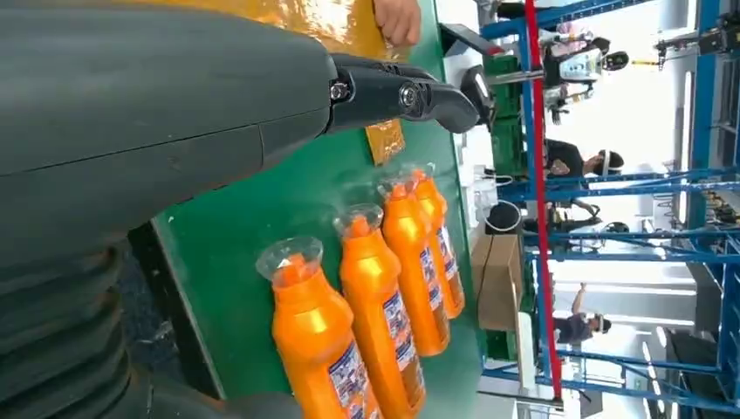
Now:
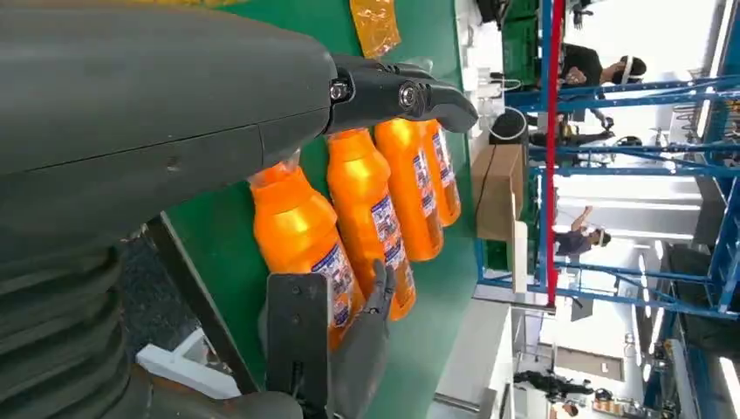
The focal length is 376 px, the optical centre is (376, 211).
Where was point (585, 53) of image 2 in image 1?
[566, 147]
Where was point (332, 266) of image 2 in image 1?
[348, 366]
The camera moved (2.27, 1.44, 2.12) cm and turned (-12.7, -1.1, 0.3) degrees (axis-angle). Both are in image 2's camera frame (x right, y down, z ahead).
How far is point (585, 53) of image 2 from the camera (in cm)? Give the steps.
Same point in image 1: (566, 147)
Lens distortion: small
With the camera's turn undone = (566, 147) rotated by (12.7, 1.1, -0.3) degrees = (588, 54)
Shift in x = 588 - 585 = 3 px, too small to triangulate
Depth by eye: about 234.2 cm
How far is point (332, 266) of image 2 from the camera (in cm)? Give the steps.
Same point in image 1: (348, 366)
Lens distortion: small
With the camera's turn undone = (348, 366) rotated by (12.7, 1.1, -0.3) degrees = (357, 275)
Shift in x = 357 - 332 = 25 px
Pixels from centre = 357 - 376 = -19 px
Depth = (focal length * move right - pixels from centre * move ahead) / shift = (376 * 2.27 - (-19) * 2.12) / 25 = (853.52 - (-40.28)) / 25 = 893.8 / 25 = 35.8 cm
